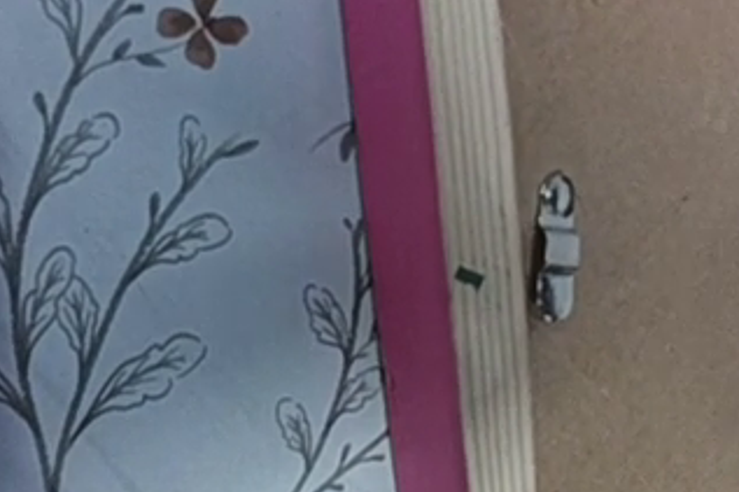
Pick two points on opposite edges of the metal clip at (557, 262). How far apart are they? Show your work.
Physical span ≈ 2.4 cm
Opposite edges: (557, 173), (557, 320)
Span in pixels = 320 − 173 = 147 px
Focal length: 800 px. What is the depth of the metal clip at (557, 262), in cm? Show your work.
Distance from the camera = focal length × physical span ÷ span in pixels = 800 × 2.4 ÷ 147 = 13.1 cm
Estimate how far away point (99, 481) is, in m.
0.098
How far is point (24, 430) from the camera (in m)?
0.092
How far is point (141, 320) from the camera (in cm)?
10.2
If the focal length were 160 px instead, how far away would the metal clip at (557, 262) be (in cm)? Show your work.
Distance from the camera = focal length × physical span ÷ span in pixels = 160 × 2.4 ÷ 147 = 2.6 cm
